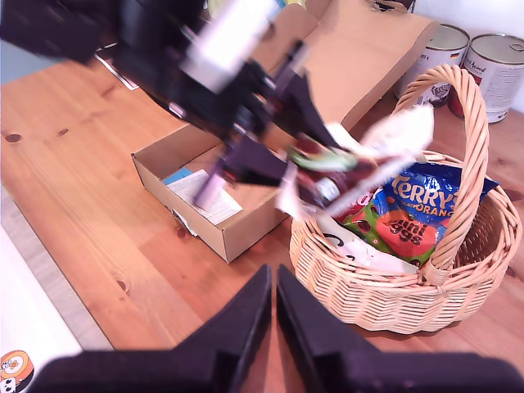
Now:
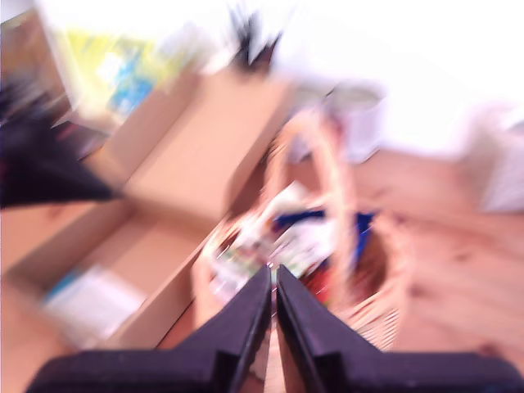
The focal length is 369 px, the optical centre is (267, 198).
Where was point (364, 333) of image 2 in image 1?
[454, 295]
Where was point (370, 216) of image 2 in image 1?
[493, 183]
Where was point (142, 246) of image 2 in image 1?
hidden
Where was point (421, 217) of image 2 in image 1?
out of view
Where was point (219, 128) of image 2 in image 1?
[347, 54]
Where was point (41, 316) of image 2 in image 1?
[160, 194]
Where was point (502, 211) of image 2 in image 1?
out of view
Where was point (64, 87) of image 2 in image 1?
out of view
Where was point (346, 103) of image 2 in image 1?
[496, 50]
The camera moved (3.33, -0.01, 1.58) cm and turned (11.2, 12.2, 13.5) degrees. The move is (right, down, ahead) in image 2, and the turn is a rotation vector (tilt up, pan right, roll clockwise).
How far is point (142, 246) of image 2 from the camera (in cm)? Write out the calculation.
Match in image 1: hidden, so can't triangulate
Estimated depth ≈ 57.0 cm
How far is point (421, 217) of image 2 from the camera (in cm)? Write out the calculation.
Match in image 1: out of view, so can't triangulate
Estimated depth ≈ 59.7 cm
